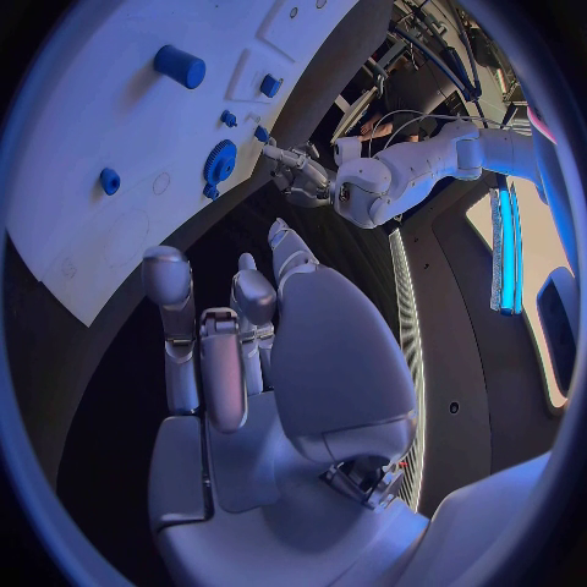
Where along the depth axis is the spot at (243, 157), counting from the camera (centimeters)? 26.7cm.
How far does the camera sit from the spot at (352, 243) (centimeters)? 134.4cm.
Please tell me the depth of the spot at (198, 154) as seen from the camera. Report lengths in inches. 6.3in.
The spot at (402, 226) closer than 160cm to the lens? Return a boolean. False
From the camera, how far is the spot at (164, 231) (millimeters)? 189mm.
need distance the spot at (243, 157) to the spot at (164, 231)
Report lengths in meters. 0.183m.
